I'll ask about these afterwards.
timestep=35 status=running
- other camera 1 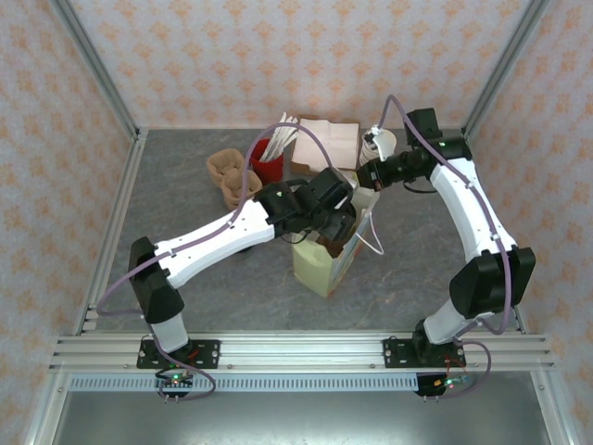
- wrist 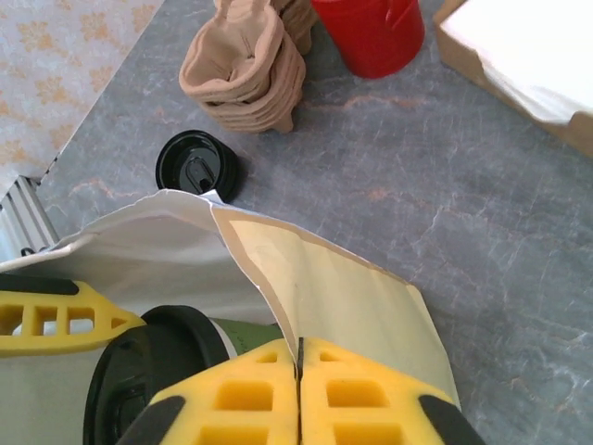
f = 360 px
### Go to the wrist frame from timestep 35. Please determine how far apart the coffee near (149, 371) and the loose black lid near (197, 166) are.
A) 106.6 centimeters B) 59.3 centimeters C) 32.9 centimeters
C

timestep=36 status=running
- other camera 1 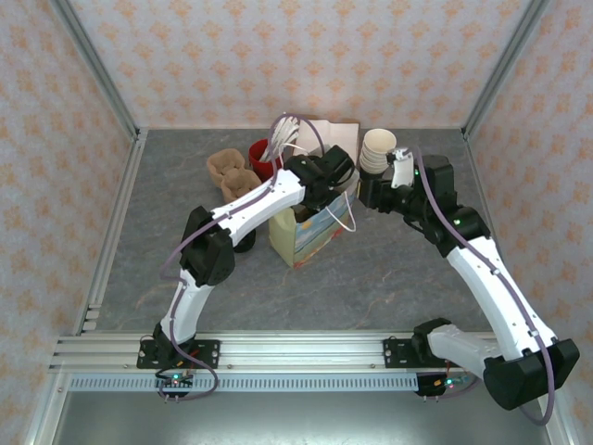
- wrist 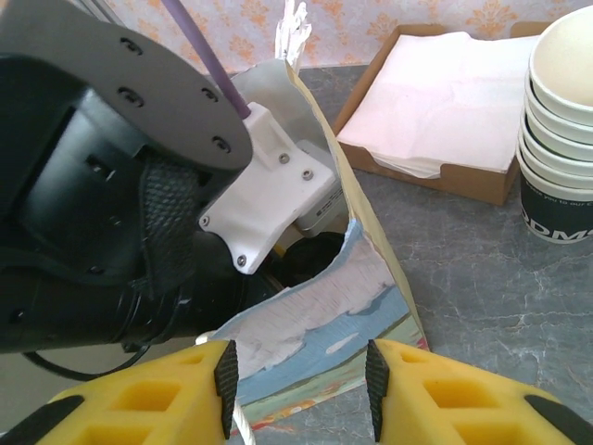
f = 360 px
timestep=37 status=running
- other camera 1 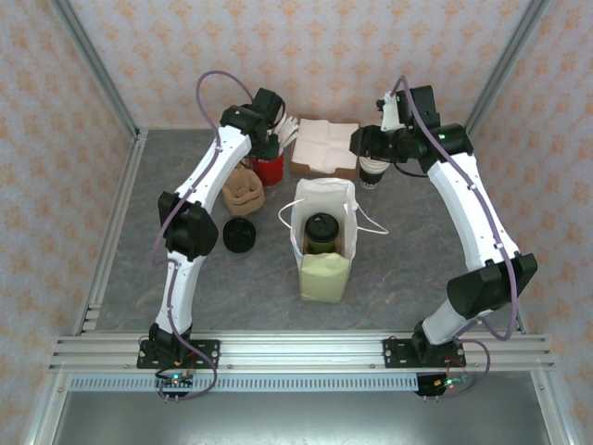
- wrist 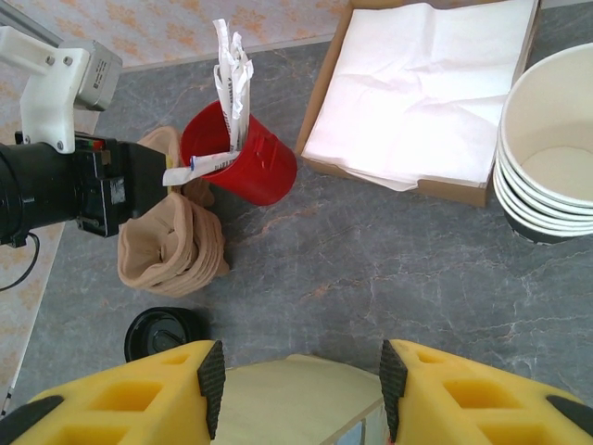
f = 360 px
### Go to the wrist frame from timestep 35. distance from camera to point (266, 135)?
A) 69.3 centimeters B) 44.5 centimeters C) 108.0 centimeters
B

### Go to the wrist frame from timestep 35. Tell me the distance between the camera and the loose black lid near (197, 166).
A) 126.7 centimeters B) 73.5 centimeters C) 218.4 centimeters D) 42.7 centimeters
D

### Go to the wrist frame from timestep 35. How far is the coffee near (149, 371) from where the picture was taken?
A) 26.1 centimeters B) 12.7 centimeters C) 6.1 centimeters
B

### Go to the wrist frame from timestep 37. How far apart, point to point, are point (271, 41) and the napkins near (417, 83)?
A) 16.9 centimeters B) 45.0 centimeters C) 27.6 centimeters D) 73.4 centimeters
C

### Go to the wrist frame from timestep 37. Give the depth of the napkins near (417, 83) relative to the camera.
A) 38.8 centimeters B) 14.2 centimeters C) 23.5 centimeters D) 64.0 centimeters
A

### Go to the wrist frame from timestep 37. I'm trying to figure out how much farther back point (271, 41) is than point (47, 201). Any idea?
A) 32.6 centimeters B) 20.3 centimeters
A

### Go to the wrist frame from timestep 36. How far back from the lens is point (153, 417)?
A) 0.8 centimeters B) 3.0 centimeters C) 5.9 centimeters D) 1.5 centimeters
C

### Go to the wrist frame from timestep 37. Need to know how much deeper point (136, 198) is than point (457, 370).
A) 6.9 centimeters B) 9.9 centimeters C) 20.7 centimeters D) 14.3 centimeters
C

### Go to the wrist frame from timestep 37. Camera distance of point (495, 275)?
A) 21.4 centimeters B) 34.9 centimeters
B

